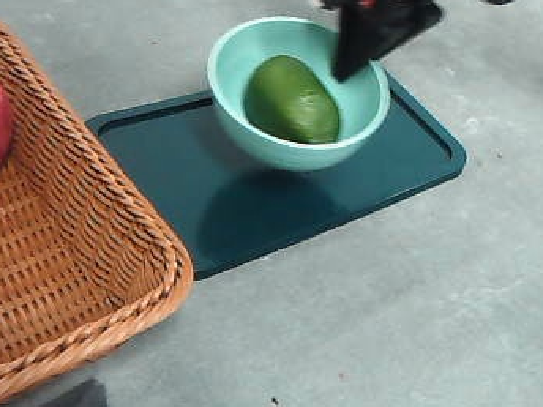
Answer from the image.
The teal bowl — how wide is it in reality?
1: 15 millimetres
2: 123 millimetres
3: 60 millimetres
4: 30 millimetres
2
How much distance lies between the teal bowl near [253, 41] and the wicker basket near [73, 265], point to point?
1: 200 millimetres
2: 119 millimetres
1
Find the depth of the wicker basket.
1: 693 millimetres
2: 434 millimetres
2
